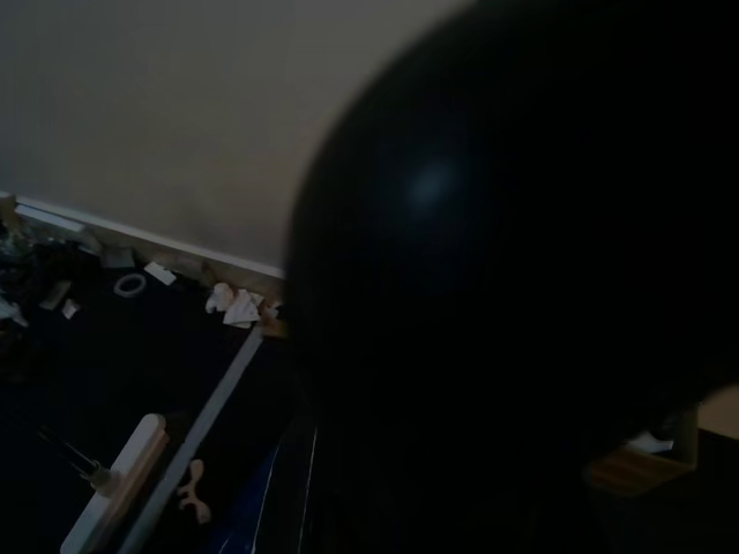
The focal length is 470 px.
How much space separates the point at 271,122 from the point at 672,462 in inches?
24.54

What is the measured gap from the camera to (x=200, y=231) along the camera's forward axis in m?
0.822

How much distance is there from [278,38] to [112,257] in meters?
0.685

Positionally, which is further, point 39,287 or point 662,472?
point 39,287

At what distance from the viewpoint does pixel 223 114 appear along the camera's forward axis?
1.900ft

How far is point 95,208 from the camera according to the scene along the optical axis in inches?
35.17

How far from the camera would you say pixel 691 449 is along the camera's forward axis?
0.546 m

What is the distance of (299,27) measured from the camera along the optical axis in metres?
0.449

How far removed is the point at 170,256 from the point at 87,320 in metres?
0.195

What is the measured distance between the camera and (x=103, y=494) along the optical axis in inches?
23.88

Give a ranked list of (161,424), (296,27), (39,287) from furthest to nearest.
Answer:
(39,287) → (161,424) → (296,27)

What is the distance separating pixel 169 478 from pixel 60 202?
593 millimetres

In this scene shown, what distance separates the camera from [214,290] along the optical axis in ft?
2.934

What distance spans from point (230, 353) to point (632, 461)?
635 mm

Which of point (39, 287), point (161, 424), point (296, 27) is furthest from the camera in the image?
point (39, 287)

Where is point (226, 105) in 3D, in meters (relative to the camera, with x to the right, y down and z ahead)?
(-0.167, -0.199, 0.565)

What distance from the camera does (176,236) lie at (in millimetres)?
863

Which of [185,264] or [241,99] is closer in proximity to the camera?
[241,99]

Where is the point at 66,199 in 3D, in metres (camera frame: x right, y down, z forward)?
(-0.581, -0.136, 0.907)

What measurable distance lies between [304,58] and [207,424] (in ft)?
1.889

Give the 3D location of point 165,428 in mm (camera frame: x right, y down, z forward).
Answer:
(-287, 231, 671)

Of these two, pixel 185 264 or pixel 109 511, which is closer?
pixel 109 511

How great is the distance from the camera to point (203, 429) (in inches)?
29.34
